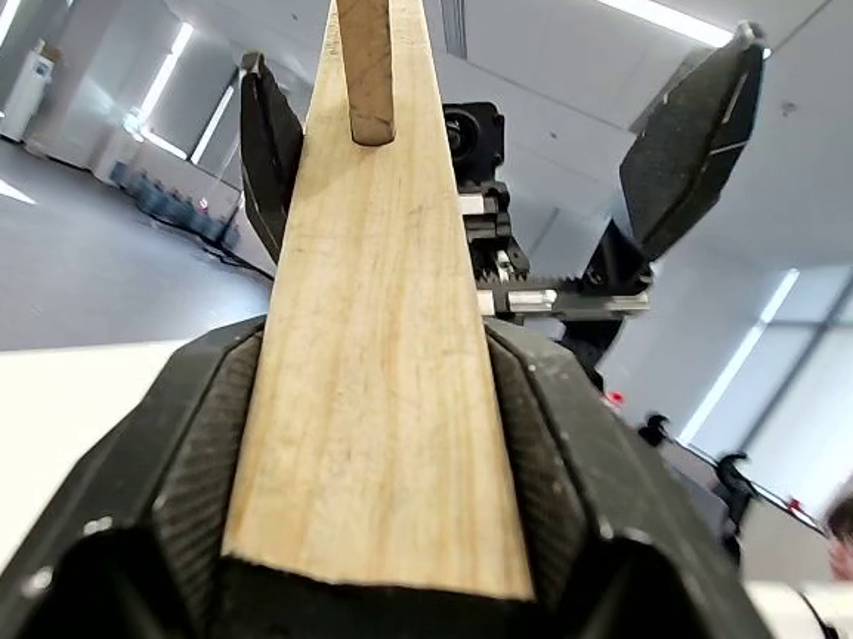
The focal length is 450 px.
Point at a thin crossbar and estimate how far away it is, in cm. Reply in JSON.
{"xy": [361, 31], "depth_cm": 10.0}
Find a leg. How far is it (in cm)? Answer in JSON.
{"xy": [379, 343], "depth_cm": 7.9}
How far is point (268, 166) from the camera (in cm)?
11.0
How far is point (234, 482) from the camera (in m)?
0.07
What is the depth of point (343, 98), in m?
0.13
